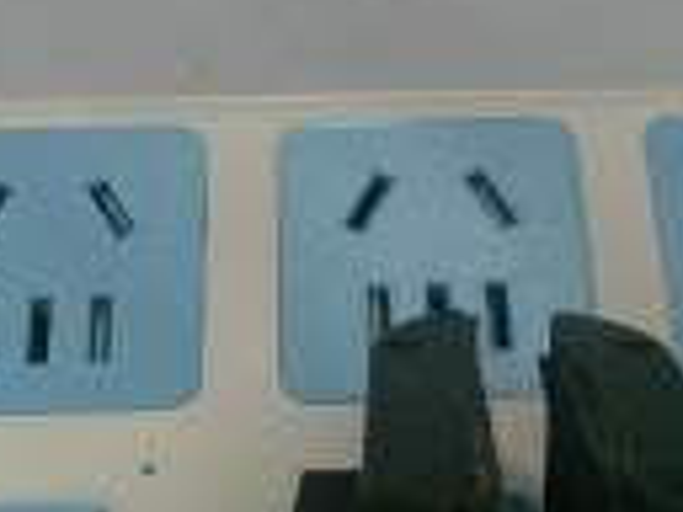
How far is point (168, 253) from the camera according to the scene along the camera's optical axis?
125mm

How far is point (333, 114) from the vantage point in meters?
0.133

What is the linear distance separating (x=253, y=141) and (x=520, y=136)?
30 mm

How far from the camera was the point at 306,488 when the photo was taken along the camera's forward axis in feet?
0.289

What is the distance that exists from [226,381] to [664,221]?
51mm

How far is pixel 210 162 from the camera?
13.0cm

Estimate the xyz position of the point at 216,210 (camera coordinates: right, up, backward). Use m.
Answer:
(-0.013, 0.005, -0.127)

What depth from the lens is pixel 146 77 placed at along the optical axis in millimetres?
172

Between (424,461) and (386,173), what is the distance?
0.181 ft

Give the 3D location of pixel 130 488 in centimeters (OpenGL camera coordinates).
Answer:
(-2.0, -2.3, -11.3)

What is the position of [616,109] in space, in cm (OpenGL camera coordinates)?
(3.2, 1.7, -13.3)

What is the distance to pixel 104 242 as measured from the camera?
126mm

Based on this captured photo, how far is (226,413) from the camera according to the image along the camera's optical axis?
0.117 m

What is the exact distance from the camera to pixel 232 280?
4.86 inches

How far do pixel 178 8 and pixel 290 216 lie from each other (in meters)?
0.063

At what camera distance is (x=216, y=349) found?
0.394 ft

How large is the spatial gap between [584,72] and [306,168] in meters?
0.061
